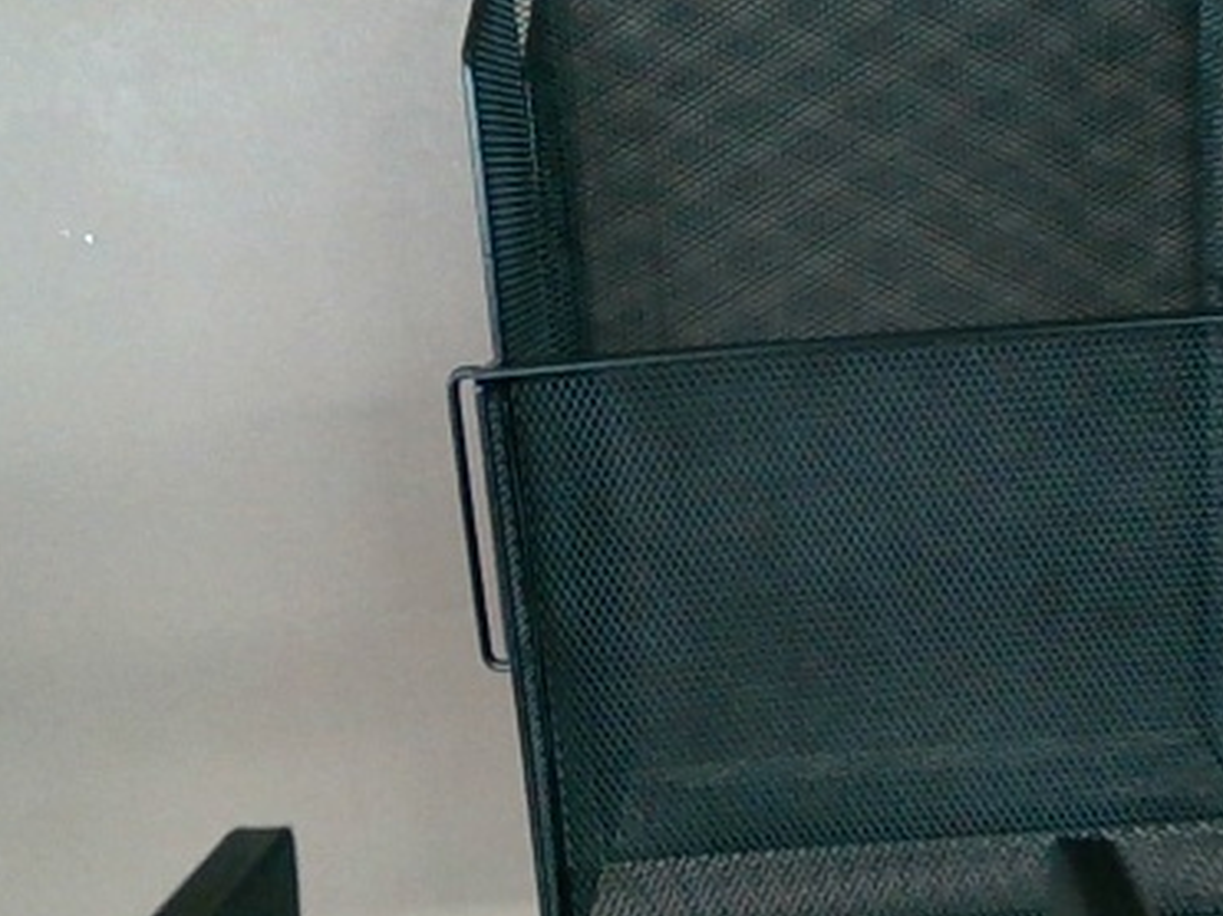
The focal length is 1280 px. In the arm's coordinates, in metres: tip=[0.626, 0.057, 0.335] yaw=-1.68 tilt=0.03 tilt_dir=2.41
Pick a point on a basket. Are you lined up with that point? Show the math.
Basket: pixel (927, 416)
Where the gripper would land: (746, 439)
Offset right in the picture ≈ 0.070 m
Offset up in the picture ≈ 0.009 m
Picture right, in the arm's axes = (cos(yaw), sin(yaw)) = (cos(-1.68), sin(-1.68)) = (-0.109, -0.994)
Picture up, in the arm's axes = (-sin(yaw), cos(yaw)) = (0.994, -0.109)
Move = offset right · picture right + offset up · picture up = 0.070 · (-0.109, -0.994) + 0.009 · (0.994, -0.109) = (0.001, -0.071) m
Goal = tip + move = (0.626, 0.057) + (0.001, -0.071) = (0.627, -0.014) m
Length of the move = √(0.001² + (-0.071)²) = 0.071 m
Lined up (within 0.02 m)? 0.071 ≥ 0.02, so no
